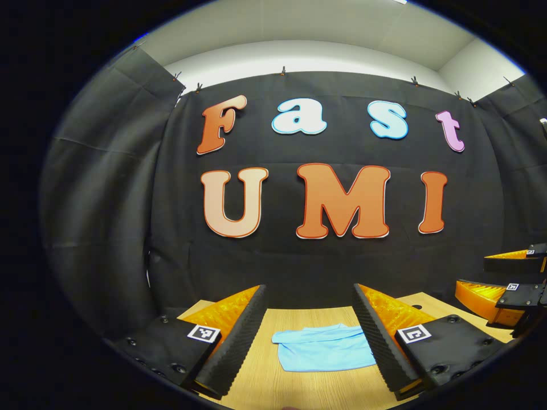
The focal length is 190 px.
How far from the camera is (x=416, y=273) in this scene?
60.2cm

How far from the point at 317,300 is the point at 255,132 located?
35.13 inches

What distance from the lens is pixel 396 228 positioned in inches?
24.72

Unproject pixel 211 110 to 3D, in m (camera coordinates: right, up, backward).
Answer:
(-0.375, 0.588, -0.857)

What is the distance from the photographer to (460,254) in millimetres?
543

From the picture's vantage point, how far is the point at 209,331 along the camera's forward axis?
68 millimetres

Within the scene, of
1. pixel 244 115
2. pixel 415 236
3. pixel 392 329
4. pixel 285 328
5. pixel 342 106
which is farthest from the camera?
pixel 244 115

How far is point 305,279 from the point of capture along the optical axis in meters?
0.692

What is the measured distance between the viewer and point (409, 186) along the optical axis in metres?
0.622

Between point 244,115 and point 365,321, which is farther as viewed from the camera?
point 244,115

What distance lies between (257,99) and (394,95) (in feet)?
2.388

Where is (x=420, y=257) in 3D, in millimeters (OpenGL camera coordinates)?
(656, -276, -601)

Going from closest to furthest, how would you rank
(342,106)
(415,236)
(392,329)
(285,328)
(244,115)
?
(392,329) → (285,328) → (415,236) → (342,106) → (244,115)

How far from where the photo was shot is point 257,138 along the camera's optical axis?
76.8 centimetres

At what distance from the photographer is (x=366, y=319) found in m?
0.087

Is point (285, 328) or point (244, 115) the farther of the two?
point (244, 115)

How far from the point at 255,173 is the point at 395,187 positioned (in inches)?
23.56

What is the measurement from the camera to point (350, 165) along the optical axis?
0.677 m

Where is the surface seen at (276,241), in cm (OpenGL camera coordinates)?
(1.0, -16.4, -71.7)

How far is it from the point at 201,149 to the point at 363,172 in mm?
774

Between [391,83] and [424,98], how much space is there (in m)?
0.229

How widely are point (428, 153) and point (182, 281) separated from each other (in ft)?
4.601
